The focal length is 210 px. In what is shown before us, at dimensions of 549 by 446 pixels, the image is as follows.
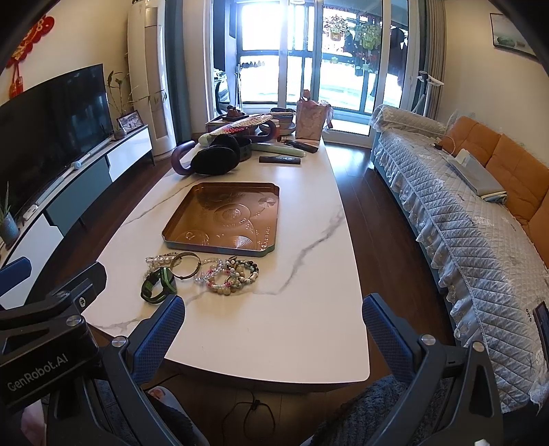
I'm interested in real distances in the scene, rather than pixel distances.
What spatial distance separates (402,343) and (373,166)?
6.533ft

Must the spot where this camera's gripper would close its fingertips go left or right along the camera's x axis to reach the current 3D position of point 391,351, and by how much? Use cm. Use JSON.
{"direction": "right", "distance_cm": 5.0}

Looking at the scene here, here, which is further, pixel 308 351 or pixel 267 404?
pixel 267 404

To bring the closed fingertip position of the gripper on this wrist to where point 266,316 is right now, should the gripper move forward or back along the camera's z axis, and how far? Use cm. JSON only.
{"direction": "forward", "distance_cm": 19.3}

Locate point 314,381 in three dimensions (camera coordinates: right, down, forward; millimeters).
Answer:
(58, 211, 243)

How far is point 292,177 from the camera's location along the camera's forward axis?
0.653 meters

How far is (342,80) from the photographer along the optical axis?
81.86 inches

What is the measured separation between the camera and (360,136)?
2.090 m

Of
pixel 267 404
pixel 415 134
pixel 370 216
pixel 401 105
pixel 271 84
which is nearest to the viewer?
pixel 267 404

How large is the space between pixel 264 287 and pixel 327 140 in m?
2.256

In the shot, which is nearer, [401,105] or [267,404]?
[267,404]

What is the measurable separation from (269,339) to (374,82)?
2.587 meters

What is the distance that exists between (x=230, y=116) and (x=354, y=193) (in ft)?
3.063

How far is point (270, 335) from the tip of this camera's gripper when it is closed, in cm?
20.8

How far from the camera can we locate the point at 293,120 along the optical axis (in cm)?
94.5

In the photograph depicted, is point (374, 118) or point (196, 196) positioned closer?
point (196, 196)

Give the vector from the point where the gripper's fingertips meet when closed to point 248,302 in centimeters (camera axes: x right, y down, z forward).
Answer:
(-4.3, 8.0, 21.2)

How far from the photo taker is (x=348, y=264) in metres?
0.404

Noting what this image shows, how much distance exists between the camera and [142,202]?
1.812 feet

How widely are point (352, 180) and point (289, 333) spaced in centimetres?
144.2

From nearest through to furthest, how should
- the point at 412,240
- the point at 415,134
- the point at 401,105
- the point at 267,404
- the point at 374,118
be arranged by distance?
1. the point at 267,404
2. the point at 412,240
3. the point at 415,134
4. the point at 374,118
5. the point at 401,105

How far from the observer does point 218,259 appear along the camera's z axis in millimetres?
407

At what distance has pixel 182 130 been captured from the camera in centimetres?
199.4

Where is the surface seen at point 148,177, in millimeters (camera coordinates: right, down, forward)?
(-1071, -480, 1533)

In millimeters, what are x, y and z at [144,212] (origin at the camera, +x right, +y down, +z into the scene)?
(-363, -59, 517)

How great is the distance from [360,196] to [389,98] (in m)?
1.585

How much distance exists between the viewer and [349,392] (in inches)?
20.11
